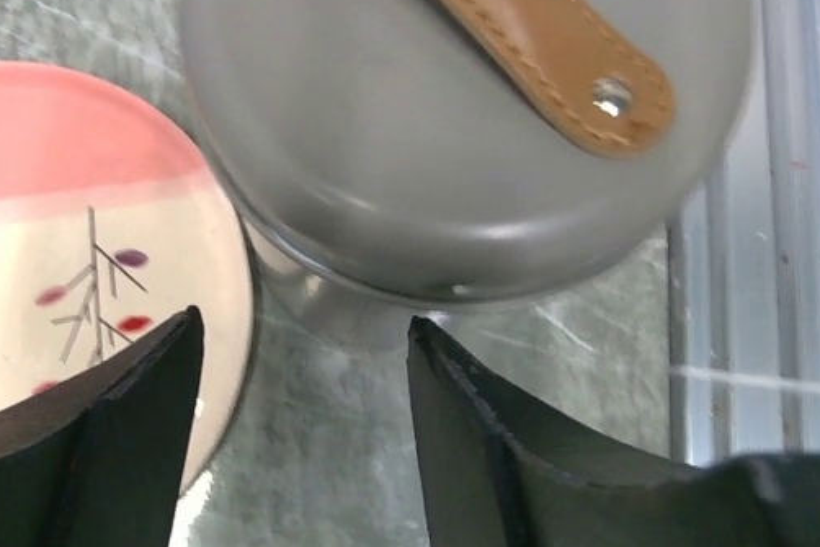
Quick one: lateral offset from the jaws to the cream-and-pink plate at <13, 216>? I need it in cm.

12.3 centimeters left

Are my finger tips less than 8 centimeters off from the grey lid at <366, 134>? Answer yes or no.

yes

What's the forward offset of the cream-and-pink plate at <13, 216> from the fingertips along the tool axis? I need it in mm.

~93 millimeters

